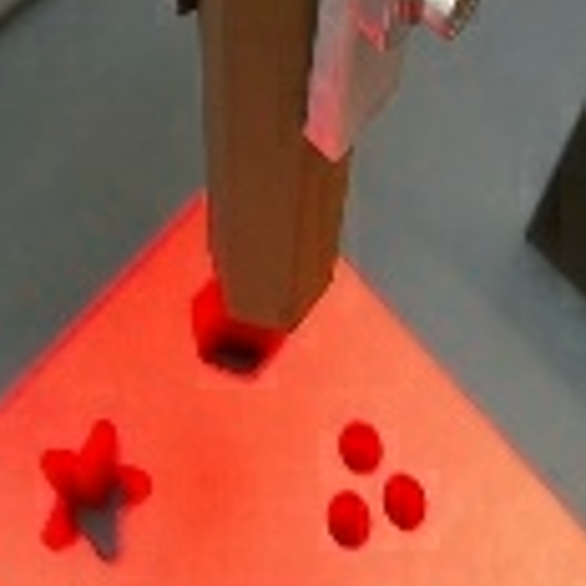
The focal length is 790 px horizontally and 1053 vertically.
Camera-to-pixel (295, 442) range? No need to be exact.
284 millimeters
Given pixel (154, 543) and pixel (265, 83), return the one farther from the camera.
Pixel (154, 543)
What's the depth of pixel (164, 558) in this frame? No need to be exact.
266 millimeters
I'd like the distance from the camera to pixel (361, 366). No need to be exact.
297 millimeters
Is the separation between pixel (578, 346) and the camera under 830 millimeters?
Yep
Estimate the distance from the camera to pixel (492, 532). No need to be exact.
279 millimeters
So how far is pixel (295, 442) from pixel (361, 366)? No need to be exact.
33 millimeters
